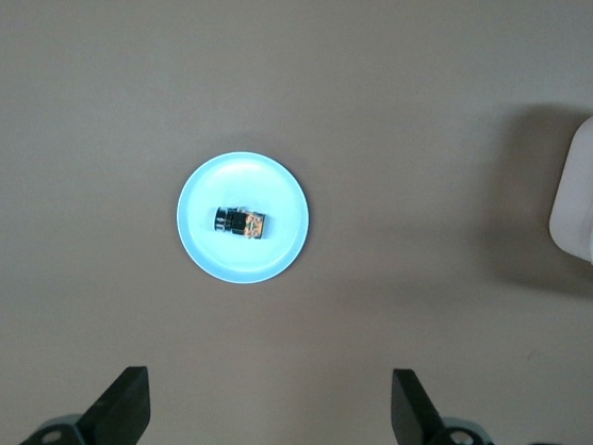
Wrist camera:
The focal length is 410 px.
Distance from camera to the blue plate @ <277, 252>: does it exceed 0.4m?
yep
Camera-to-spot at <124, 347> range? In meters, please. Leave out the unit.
0.631
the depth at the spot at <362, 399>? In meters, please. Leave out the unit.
0.626
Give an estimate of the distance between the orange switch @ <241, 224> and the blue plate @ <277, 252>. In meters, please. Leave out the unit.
0.070
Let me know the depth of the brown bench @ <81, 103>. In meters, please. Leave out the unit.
0.589
